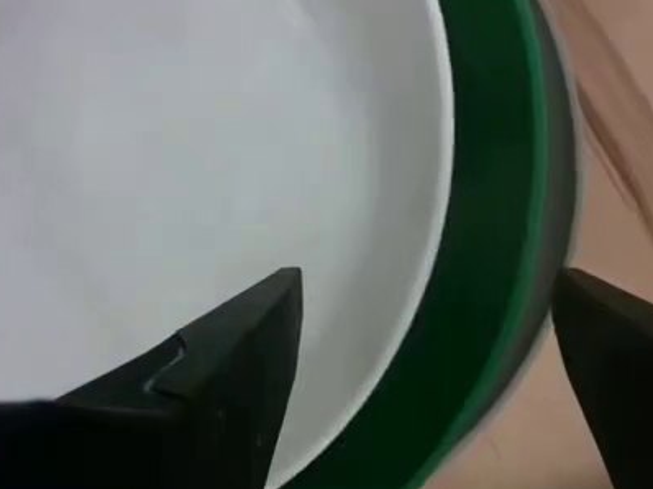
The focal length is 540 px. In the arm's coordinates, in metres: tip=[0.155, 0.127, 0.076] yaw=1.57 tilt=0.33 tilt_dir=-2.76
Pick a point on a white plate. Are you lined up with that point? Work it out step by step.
White plate: at (174, 130)
Going straight down, the gripper lands at: (456, 240)
Gap right in the picture ≈ -0.101 m
Gap up in the picture ≈ 0.039 m
Picture right, in the arm's axes = (cos(yaw), sin(yaw)) = (cos(1.57), sin(1.57)) = (0.001, 1.000)
Picture up, in the arm's axes = (-sin(yaw), cos(yaw)) = (-1.000, 0.001)
Move = gap right × picture right + gap up × picture up = -0.101 × (0.001, 1.000) + 0.039 × (-1.000, 0.001) = (-0.039, -0.101) m
New position = tip + move = (0.155, 0.127) + (-0.039, -0.101) = (0.116, 0.026) m
Length of the move = √((-0.039)² + (-0.101)²) = 0.108 m
Lined up (within 0.02 m)? 0.108 ≥ 0.02, so no
